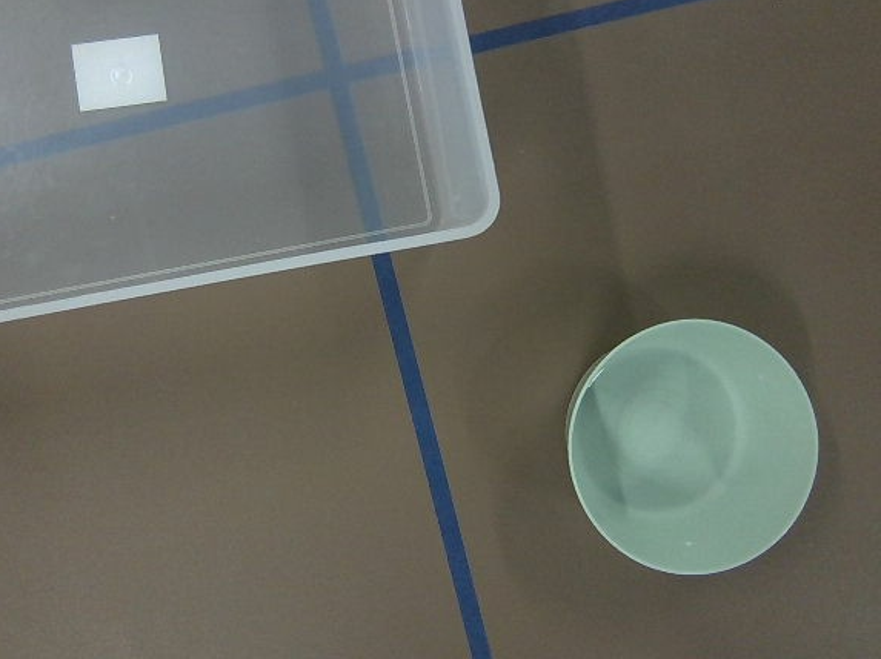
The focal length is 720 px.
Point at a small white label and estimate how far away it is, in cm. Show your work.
Location: (122, 72)
Opposite edges: (76, 78), (163, 67)
Size in the image = √((163 − 76)² + (78 − 67)²) = 88 px
Real size ≈ 4.5 cm
Distance from the camera = focal length × real size ÷ size in the image = 720 × 4.5 ÷ 88 = 36.8 cm
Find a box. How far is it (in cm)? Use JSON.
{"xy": [469, 185], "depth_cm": 30.1}
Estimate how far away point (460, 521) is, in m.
0.375
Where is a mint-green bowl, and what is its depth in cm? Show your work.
Location: (694, 446)
Opposite edges: (693, 320), (693, 575)
Size in the image = 575 − 320 = 255 px
Real size ≈ 12.6 cm
Distance from the camera = focal length × real size ÷ size in the image = 720 × 12.6 ÷ 255 = 35.6 cm
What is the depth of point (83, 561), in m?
0.367
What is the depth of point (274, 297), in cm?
37.2
